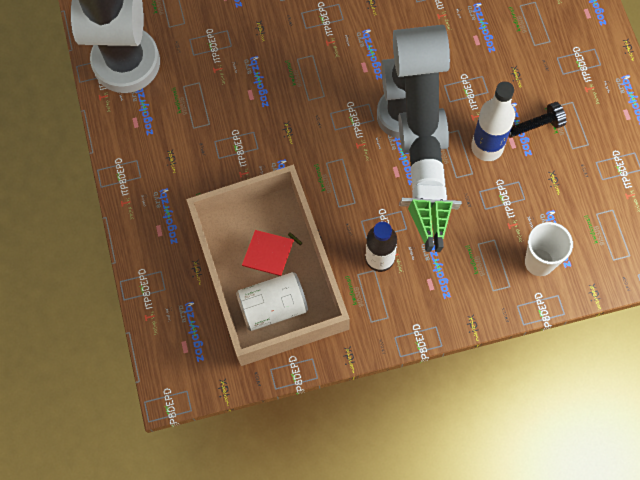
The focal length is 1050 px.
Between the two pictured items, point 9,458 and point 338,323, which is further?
point 9,458

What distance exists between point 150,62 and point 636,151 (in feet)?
3.04

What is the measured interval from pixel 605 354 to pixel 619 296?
68.3 cm

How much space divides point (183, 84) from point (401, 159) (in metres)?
0.44

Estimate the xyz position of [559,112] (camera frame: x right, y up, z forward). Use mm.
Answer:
(439, 234, 1928)

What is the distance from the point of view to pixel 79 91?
2017 mm

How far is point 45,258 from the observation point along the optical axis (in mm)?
2616

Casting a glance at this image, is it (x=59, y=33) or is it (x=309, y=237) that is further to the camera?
(x=59, y=33)

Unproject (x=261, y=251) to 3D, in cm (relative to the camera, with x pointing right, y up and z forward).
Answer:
(-10.3, -2.0, 184.7)

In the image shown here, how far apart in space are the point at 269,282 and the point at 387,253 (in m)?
0.21

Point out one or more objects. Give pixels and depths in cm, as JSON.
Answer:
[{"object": "can", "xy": [272, 301], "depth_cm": 179.4}, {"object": "tile", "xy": [267, 252], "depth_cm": 184.6}]

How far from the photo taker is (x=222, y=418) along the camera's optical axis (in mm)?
2477

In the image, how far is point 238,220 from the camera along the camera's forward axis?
1.92 m

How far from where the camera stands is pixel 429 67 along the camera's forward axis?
1.57 m

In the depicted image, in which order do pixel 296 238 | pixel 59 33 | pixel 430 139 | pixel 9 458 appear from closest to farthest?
1. pixel 430 139
2. pixel 296 238
3. pixel 9 458
4. pixel 59 33

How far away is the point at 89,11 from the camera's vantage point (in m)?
1.80

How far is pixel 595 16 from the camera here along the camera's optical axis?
2044 mm

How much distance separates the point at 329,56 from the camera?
2029 mm
